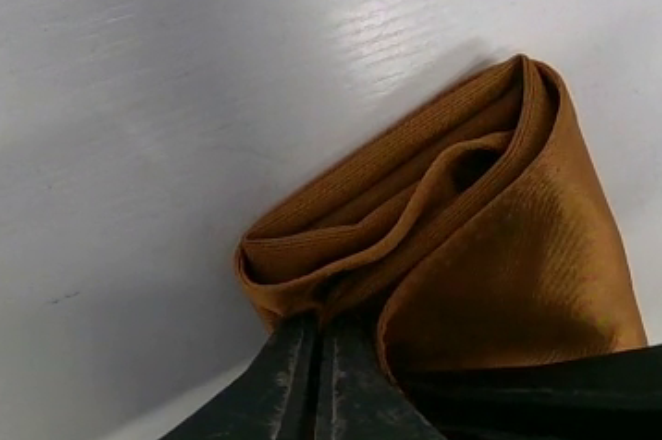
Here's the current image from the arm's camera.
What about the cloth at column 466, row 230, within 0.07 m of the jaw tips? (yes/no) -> yes
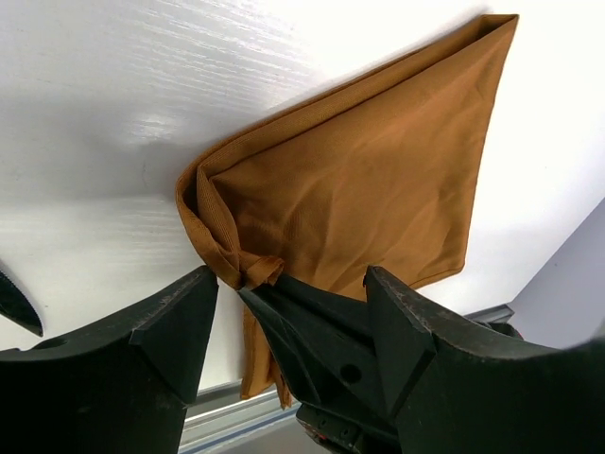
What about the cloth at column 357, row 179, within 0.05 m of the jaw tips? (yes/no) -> no
